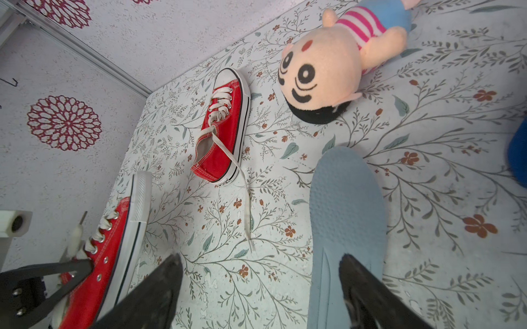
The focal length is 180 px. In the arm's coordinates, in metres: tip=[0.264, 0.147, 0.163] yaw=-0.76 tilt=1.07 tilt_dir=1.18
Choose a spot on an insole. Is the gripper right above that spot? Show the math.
Insole: at (345, 204)
Where the gripper would land: (337, 266)
Offset right in the image ≈ 0.022 m
Offset up in the image ≈ 0.061 m
Image right, in the arm's axes = (cos(yaw), sin(yaw)) = (cos(-0.76), sin(-0.76)) = (0.725, -0.689)
Image up, in the arm's axes = (-sin(yaw), cos(yaw)) = (0.689, 0.725)
Move = offset right × image right + offset up × image up = 0.022 × (0.725, -0.689) + 0.061 × (0.689, 0.725) = (0.058, 0.029) m
Goal = tip + move = (0.264, 0.147) + (0.058, 0.029) = (0.322, 0.176) m
Length of the move = √(0.058² + 0.029²) = 0.065 m
Lined up (within 0.02 m)? 0.065 ≥ 0.02, so no
